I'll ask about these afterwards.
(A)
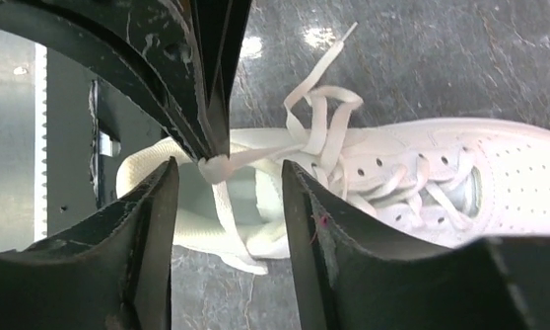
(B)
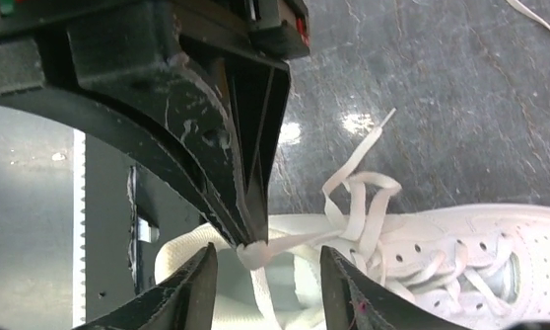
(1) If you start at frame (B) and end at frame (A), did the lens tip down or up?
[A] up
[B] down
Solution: [B]
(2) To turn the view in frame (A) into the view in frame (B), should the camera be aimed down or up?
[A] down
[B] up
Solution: [B]
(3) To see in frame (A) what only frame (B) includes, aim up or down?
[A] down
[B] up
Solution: [B]
